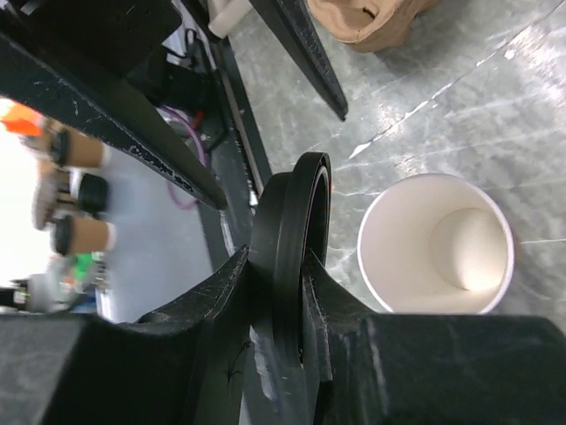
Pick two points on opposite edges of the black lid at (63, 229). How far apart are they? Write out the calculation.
Real size ≈ 7.6 cm
Endpoints: (58, 252), (67, 215)
Size in the image = √((67 - 58)² + (252 - 215)²) = 38 px
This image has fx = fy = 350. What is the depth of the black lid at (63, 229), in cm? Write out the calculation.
Distance = focal length · real size / size in the image = 350 · 7.6 / 38 = 70.0 cm
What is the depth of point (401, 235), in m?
0.262
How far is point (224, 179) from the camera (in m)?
0.494
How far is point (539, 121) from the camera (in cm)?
24.2
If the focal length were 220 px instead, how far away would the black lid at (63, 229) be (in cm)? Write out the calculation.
Distance = focal length · real size / size in the image = 220 · 7.6 / 38 = 44.0 cm
